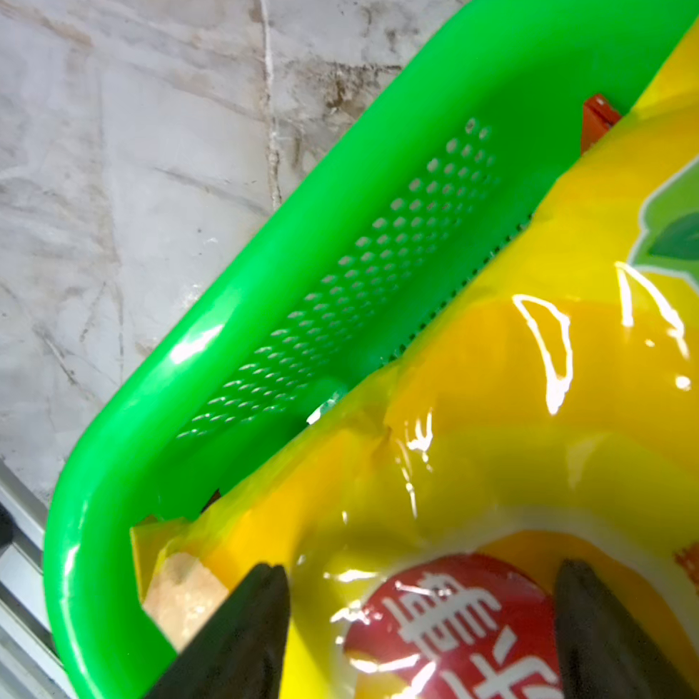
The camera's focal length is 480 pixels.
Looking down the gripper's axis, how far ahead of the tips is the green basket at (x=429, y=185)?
3.0 inches ahead.
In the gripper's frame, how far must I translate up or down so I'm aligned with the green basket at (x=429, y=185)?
Shift 2.2 inches up.
